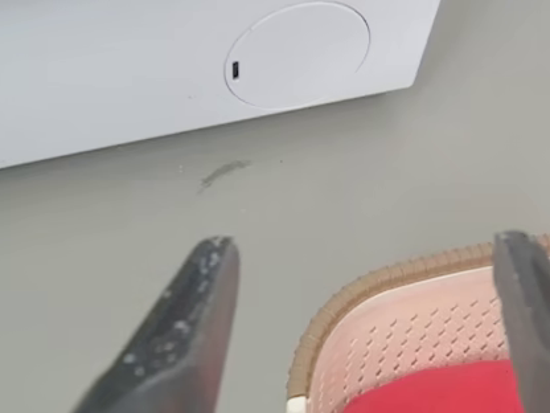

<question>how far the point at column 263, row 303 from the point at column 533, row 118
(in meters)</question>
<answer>0.324</answer>
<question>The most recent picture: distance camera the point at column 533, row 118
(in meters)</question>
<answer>0.608</answer>
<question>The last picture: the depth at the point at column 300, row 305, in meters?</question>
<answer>0.509</answer>
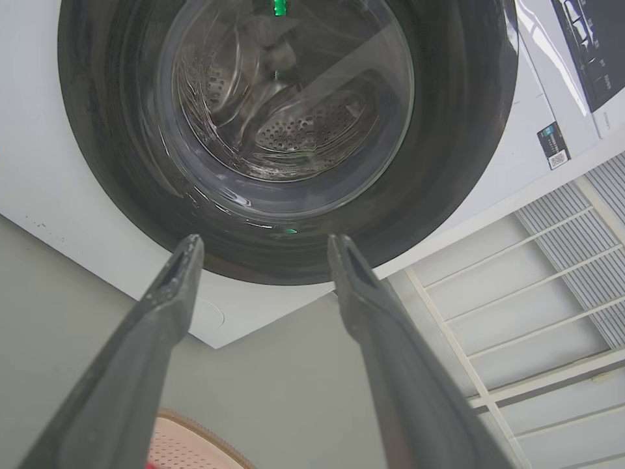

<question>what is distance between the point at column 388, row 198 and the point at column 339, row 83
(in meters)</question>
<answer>0.159</answer>
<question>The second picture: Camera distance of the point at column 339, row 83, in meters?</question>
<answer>0.392</answer>
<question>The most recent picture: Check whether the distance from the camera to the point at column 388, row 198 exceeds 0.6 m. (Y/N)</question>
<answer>N</answer>
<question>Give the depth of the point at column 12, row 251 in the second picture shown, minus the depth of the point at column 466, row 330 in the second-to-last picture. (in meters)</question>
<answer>0.087</answer>
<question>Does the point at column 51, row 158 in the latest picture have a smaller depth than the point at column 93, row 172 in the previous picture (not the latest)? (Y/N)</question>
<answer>Y</answer>
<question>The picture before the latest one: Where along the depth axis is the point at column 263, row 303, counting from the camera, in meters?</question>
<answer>0.511</answer>
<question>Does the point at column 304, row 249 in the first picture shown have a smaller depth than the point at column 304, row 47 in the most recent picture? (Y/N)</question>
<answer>N</answer>
